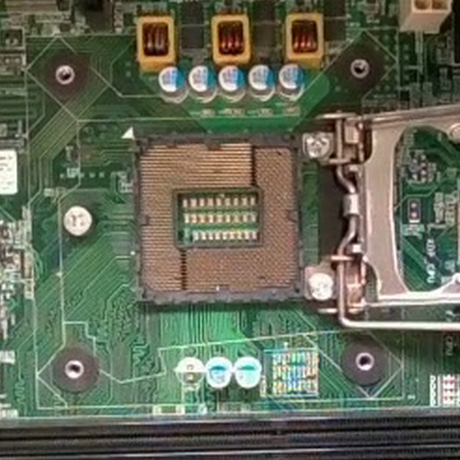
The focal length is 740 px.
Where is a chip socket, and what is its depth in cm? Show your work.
Position in the image: (219, 225)
Opposite edges: (140, 221), (298, 218)
Size in pixels = √((298 − 140)² + (221 − 218)²) = 158 px
Real size ≈ 4.1 cm
Depth = focal length × real size / size in pixels = 740 × 4.1 / 158 = 19.2 cm
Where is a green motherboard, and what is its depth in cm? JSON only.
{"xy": [86, 294], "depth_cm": 19.1}
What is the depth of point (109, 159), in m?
0.189
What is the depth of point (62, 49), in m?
0.188
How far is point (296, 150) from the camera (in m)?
0.188
